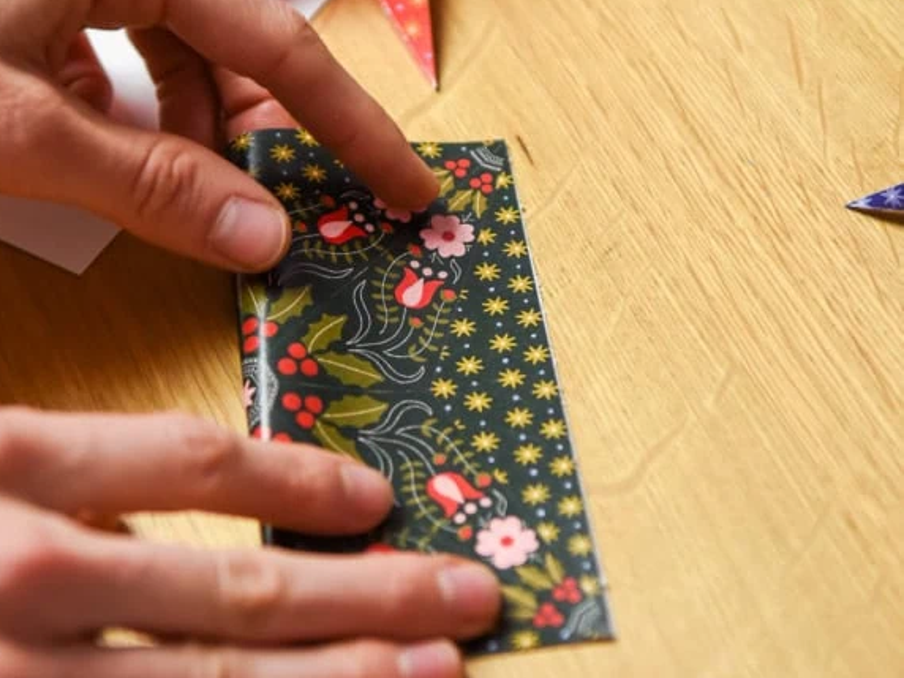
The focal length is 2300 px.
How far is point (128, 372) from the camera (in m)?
0.466
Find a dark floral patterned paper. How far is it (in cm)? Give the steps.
Pixel: (424, 373)
Endpoints: (293, 130), (569, 640)
Size in pixels = √((569 − 293)² + (640 − 130)²) = 580 px
Actual size ≈ 11.5 cm
Depth = focal length × actual size / size in pixels = 2300 × 11.5 / 580 = 45.6 cm
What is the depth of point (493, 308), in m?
0.465
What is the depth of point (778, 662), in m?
0.423
